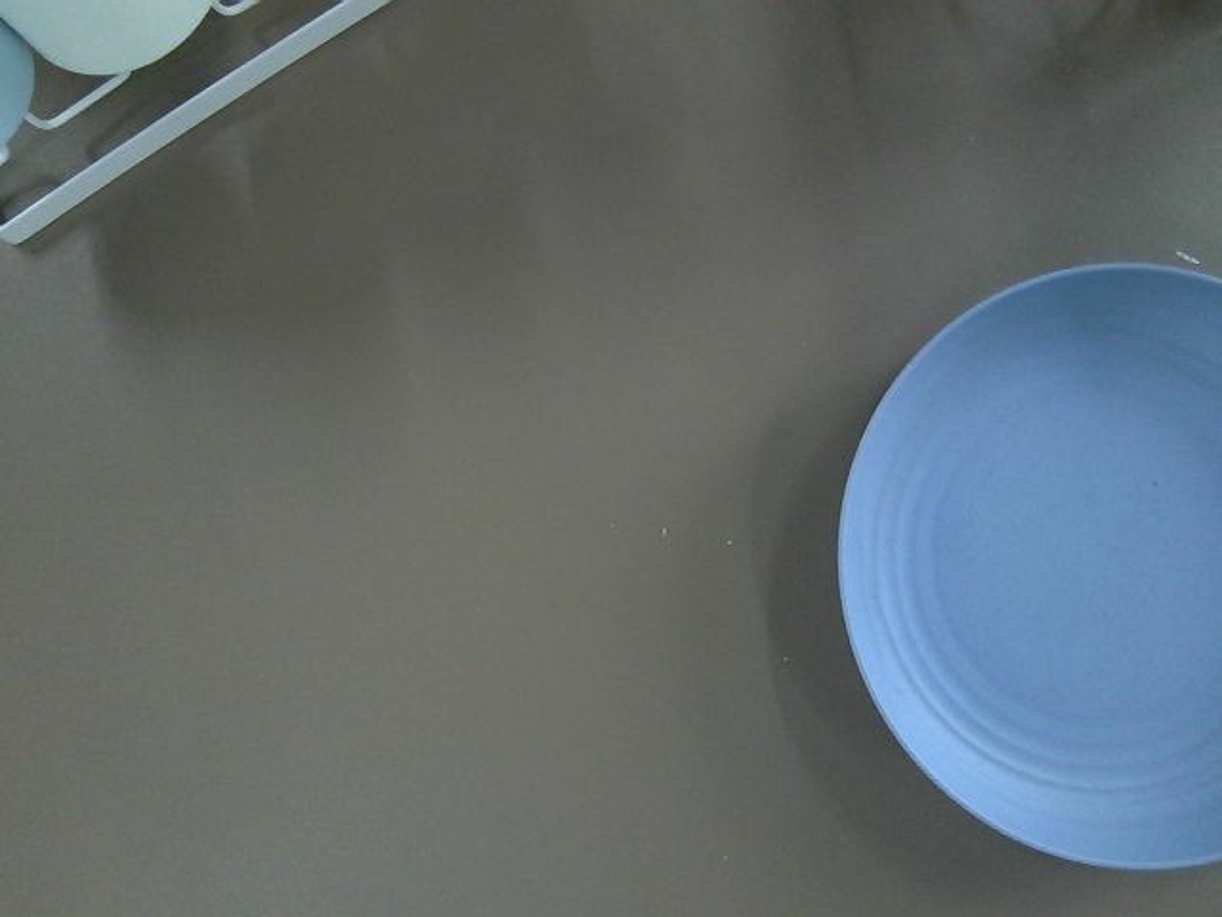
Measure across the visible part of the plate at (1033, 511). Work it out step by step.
True span: about 21.1 cm
Edges: (1031, 281), (1031, 845)
Apparent span = 845 - 281 = 564 px
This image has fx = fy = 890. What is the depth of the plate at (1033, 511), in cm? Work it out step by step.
Distance = focal length * true span / apparent span = 890 * 21.1 / 564 = 33.3 cm
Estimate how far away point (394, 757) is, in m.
0.356
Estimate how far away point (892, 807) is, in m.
0.356
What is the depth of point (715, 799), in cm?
35.5
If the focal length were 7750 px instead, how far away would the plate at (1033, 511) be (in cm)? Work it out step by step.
Distance = focal length * true span / apparent span = 7750 * 21.1 / 564 = 289.9 cm
